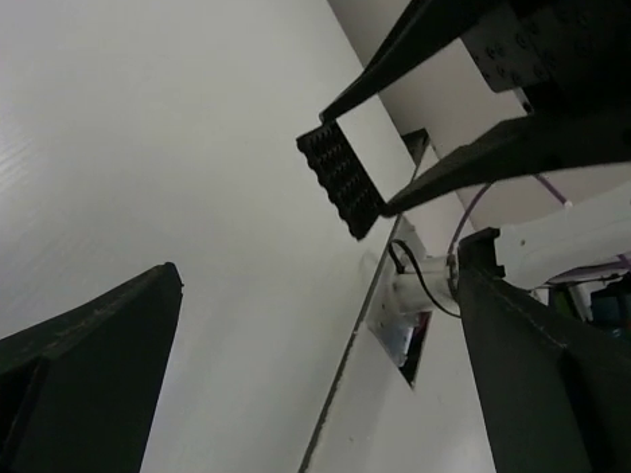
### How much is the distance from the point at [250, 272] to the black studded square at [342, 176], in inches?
10.9 inches

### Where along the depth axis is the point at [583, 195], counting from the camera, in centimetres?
83.1 centimetres

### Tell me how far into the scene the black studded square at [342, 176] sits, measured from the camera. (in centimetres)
22.2 centimetres

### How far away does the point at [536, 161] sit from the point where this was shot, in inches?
7.9 inches

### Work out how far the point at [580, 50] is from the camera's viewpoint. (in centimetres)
18.3 centimetres

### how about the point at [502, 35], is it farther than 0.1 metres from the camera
Yep

